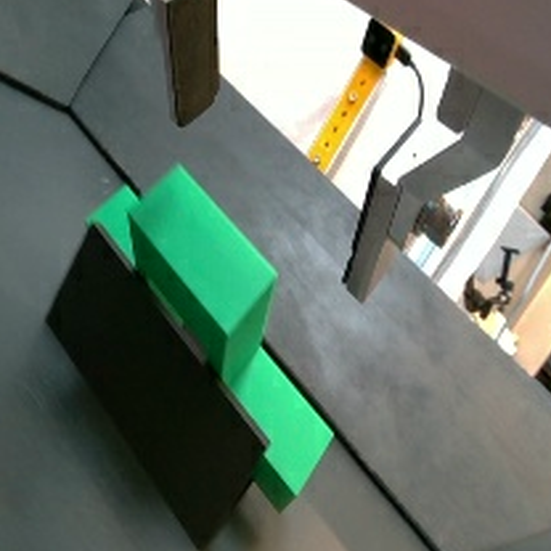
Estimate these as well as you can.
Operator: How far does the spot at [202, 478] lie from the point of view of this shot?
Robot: I'd say 18.3 cm.
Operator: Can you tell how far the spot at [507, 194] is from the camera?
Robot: Estimated at 54.0 cm.
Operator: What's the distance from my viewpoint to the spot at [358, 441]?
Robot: Somewhere near 39.7 cm.
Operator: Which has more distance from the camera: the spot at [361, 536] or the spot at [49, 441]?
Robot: The spot at [361, 536] is the farther one.
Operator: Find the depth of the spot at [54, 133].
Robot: It's about 41.6 cm away.
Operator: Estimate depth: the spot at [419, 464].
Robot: 40.1 cm.
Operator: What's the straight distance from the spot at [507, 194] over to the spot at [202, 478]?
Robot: About 50.2 cm, straight-line.
